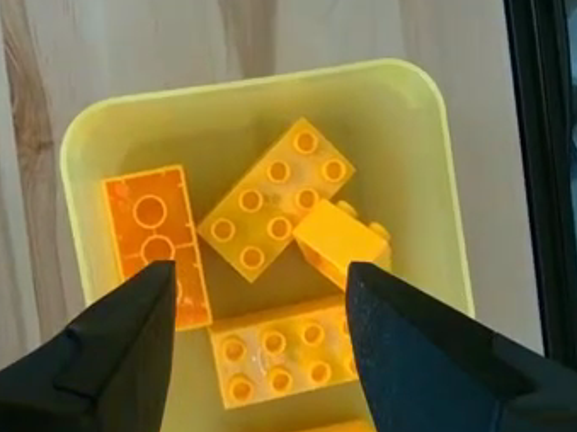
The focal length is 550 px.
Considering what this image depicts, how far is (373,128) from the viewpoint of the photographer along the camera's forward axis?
24.8 centimetres

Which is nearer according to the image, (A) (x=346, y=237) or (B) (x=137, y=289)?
(B) (x=137, y=289)

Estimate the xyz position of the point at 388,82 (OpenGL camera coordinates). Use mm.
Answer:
(35, 47, -199)

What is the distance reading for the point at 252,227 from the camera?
22.1 cm

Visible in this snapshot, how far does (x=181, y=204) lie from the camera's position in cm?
21.1

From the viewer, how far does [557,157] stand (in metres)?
0.278

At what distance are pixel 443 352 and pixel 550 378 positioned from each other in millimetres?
12

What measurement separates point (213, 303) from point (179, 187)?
56mm

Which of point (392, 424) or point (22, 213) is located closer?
point (392, 424)

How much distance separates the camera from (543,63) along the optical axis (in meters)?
0.274

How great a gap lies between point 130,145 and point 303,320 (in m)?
0.105

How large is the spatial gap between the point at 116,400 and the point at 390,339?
43 millimetres

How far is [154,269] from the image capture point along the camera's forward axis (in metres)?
0.098

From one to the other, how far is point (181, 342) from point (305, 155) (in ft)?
0.326

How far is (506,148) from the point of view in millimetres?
275

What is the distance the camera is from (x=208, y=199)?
0.241 m

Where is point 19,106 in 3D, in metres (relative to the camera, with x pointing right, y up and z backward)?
(-0.117, 0.048, -0.224)

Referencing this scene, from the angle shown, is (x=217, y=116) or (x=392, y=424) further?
(x=217, y=116)

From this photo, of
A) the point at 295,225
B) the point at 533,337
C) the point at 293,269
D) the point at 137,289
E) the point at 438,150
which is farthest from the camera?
the point at 533,337

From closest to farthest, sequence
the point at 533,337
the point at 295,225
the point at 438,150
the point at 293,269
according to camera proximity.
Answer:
the point at 438,150, the point at 295,225, the point at 293,269, the point at 533,337

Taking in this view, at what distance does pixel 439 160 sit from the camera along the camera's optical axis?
0.204 metres

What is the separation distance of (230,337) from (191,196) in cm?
6.3

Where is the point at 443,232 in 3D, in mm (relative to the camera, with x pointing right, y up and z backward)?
(58, -6, -220)
